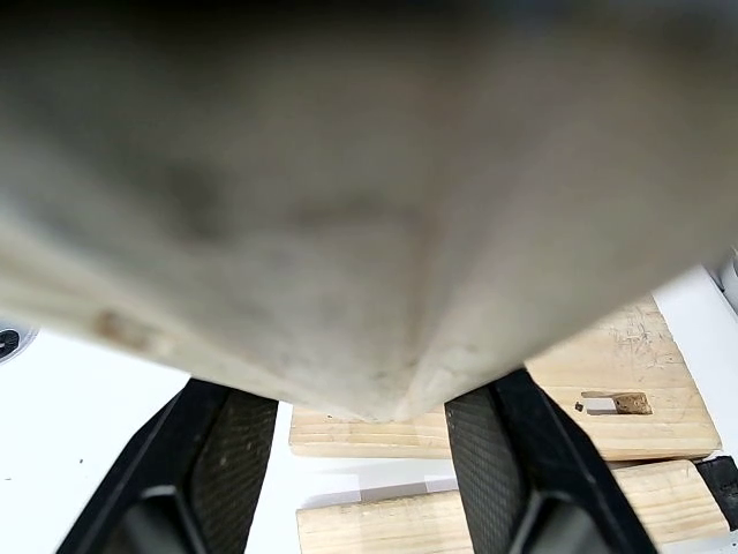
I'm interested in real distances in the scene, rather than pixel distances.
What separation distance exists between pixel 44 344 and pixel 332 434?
238 millimetres

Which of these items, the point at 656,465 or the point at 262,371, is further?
the point at 656,465

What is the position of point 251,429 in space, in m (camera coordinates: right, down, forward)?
(-0.024, 0.026, 0.071)

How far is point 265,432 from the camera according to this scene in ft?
0.254

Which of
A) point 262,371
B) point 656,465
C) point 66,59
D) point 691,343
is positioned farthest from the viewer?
point 691,343

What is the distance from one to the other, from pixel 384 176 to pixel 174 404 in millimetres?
54

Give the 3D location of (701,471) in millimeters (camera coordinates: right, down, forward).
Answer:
(181, 92, 188)

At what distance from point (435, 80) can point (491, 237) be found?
20mm

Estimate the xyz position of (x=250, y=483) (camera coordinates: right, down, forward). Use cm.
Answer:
(-2.4, 3.7, 7.2)

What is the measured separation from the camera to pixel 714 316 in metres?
0.259

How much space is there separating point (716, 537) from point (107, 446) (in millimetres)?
354

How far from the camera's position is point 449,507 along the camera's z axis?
17.7cm

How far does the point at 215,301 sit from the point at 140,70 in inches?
1.21

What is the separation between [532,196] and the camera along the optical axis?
4.2 centimetres

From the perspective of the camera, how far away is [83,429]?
0.231 meters

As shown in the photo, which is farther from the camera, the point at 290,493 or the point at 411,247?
the point at 290,493

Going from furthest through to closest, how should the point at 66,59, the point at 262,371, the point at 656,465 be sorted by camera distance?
the point at 656,465 > the point at 262,371 > the point at 66,59

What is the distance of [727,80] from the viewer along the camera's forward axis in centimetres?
3.3

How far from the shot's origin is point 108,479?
0.055 meters

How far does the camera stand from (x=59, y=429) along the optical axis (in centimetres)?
23.1

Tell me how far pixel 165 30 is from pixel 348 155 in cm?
1.9

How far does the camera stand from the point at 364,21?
31 mm
